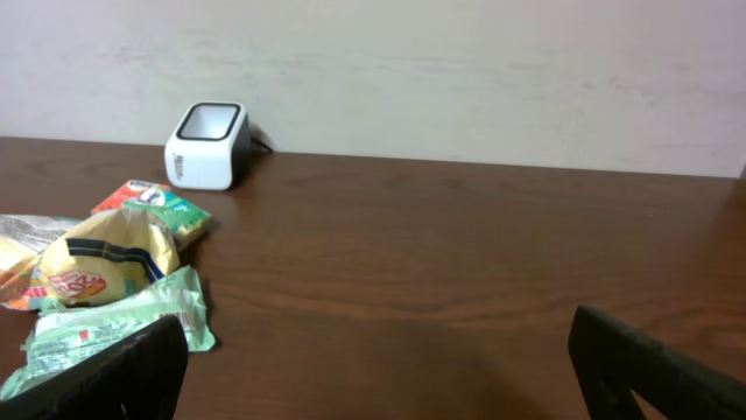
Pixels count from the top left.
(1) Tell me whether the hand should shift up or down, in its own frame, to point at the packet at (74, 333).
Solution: Down.
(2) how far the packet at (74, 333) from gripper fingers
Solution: About 27.4 centimeters.
